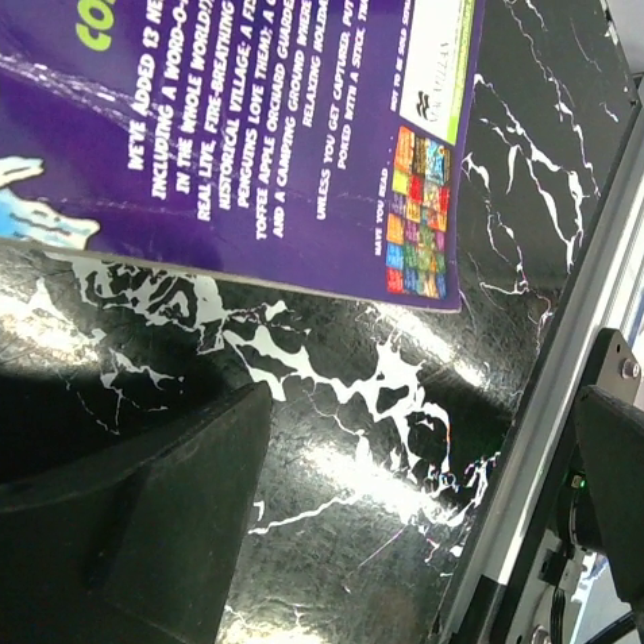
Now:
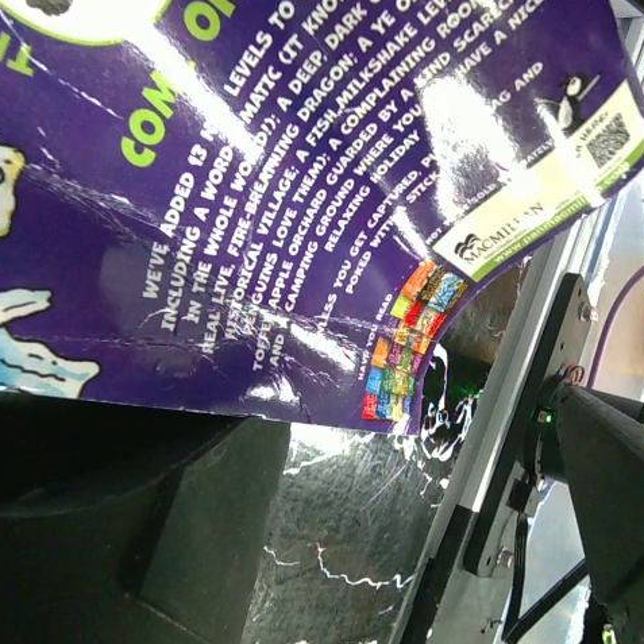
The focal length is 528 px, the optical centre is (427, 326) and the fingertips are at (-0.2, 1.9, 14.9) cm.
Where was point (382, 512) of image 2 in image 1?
[376, 578]
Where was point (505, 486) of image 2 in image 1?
[535, 558]
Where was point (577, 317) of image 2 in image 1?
[618, 375]
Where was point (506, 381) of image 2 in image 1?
[534, 443]
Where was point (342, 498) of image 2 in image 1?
[323, 562]
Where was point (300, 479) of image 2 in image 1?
[269, 540]
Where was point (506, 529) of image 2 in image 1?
[541, 606]
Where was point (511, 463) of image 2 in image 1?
[541, 532]
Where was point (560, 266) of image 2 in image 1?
[595, 320]
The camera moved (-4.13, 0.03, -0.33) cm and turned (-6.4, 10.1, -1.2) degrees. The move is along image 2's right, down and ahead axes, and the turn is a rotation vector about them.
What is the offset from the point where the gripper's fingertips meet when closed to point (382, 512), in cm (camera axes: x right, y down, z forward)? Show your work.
Match in image 1: (376, 578)
Lens distortion: small
Corrected for the turn = (376, 578) rotated by (6.4, -10.1, 1.2) degrees = (279, 514)
Shift in x = 279 - 382 = -103 px
Pixels from centre = 279 - 427 = -148 px
Depth = (focal length * move right - pixels from centre * move ahead) / shift = (528 * (-4.13) - (-148) * (-0.33)) / (-103) = (-2180.64 - 48.84) / (-103) = -2229.48 / (-103) = 21.6 cm
Right of the camera = (x - centre x) * depth / focal length = (382 - 427) * 21.6 / 528 = -1.8 cm
Down from the camera = (y - centre y) * depth / focal length = (512 - 326) * 21.6 / 528 = 7.6 cm
From the fingertips = (right, down, depth) - fingertips = (-1.8, 7.6, 21.6) - (-0.2, 1.9, 14.9) = (-1.6, 5.7, 6.7) cm
Between the fingers? no
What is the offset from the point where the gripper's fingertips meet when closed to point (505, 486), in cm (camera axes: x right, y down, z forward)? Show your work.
Match in image 1: (535, 558)
Lens distortion: small
Corrected for the turn = (535, 558) rotated by (6.4, -10.1, 1.2) degrees = (434, 488)
Shift in x = 434 - 505 = -71 px
Pixels from centre = 434 - 427 = 7 px
Depth = (focal length * move right - pixels from centre * move ahead) / shift = (528 * (-4.13) - 7 * (-0.33)) / (-71) = (-2180.64 - (-2.31)) / (-71) = -2178.33 / (-71) = 30.7 cm
Right of the camera = (x - centre x) * depth / focal length = (505 - 427) * 30.7 / 528 = 4.5 cm
Down from the camera = (y - centre y) * depth / focal length = (486 - 326) * 30.7 / 528 = 9.3 cm
From the fingertips = (right, down, depth) - fingertips = (4.5, 9.3, 30.7) - (-0.2, 1.9, 14.9) = (4.7, 7.4, 15.8) cm
Between the fingers? no
